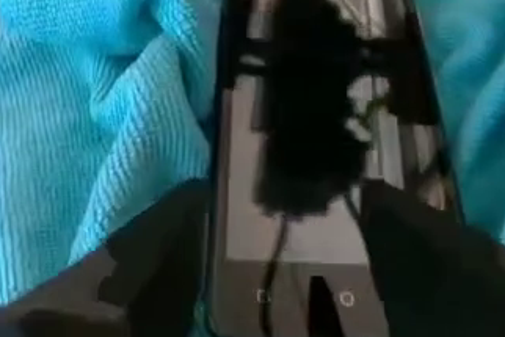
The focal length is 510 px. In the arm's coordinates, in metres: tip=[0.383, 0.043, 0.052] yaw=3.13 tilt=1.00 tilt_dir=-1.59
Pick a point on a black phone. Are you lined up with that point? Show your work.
Black phone: pixel (328, 91)
Going straight down, the gripper lands at: (275, 263)
Gap right in the image ≈ 0.019 m
Gap up in the image ≈ 0.055 m
Image right, in the arm's axes = (cos(yaw), sin(yaw)) = (cos(3.13), sin(3.13)) = (-1.000, 0.012)
Image up, in the arm's axes = (-sin(yaw), cos(yaw)) = (-0.012, -1.000)
Move = gap right × image right + gap up × image up = 0.019 × (-1.000, 0.012) + 0.055 × (-0.012, -1.000) = (-0.020, -0.055) m
Goal = tip + move = (0.383, 0.043) + (-0.020, -0.055) = (0.363, -0.012) m
Distance to move = √((-0.020)² + (-0.055)²) = 0.059 m
Lined up (within 0.02 m)? 0.059 ≥ 0.02, so no
